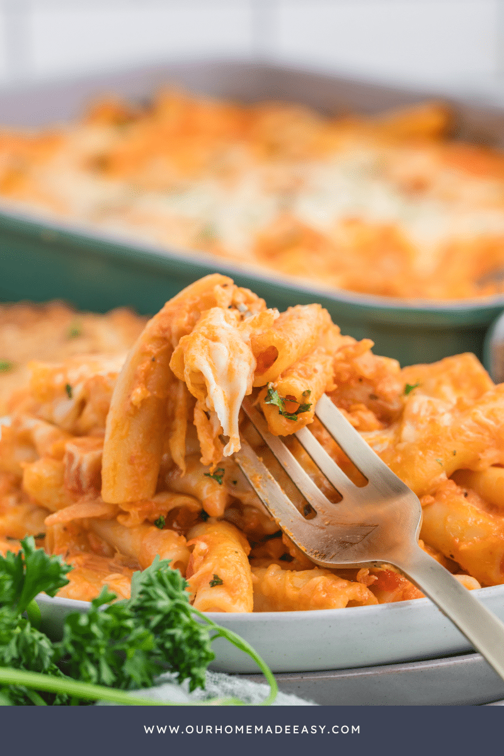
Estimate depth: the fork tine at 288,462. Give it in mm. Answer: 252 millimetres
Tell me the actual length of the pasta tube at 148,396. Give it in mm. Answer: 51 millimetres
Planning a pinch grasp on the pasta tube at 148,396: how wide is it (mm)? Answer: 11 millimetres
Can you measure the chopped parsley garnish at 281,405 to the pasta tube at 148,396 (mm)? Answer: 28 millimetres
